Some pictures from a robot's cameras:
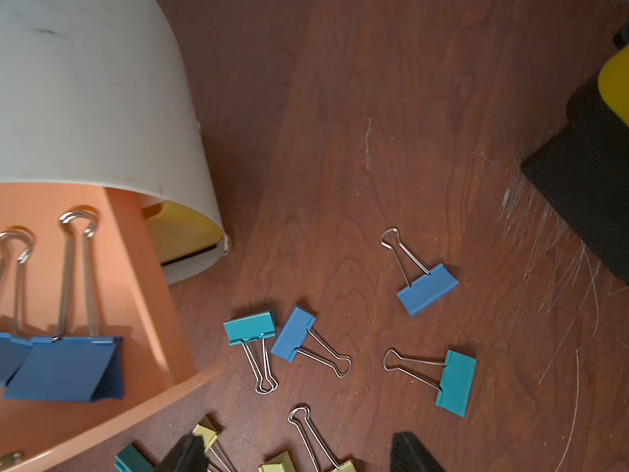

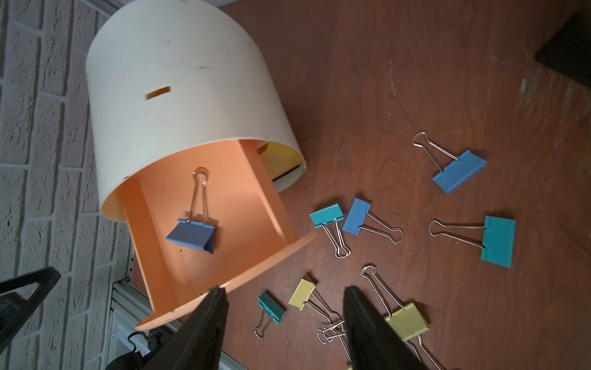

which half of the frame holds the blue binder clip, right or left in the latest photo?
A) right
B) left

A

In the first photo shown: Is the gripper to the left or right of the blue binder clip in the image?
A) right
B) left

A

